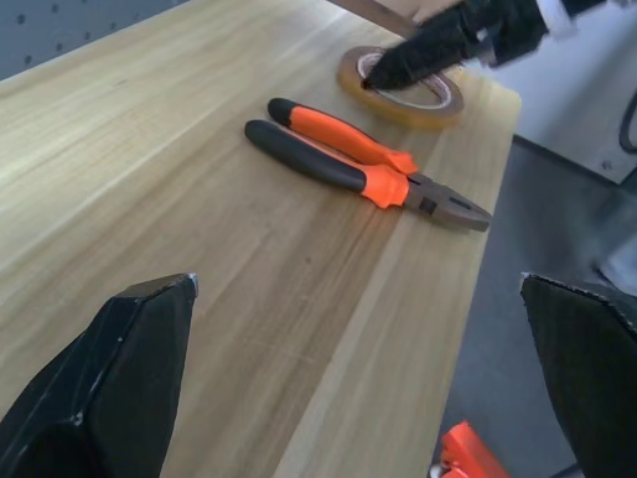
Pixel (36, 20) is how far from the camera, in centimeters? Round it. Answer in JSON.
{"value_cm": 30}
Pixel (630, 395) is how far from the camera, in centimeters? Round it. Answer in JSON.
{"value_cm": 7}
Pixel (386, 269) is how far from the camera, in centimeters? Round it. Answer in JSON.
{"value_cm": 28}
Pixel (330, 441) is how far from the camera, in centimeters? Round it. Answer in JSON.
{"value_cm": 20}
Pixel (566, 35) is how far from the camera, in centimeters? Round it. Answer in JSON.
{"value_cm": 28}
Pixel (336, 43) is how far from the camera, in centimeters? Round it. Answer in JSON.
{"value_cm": 47}
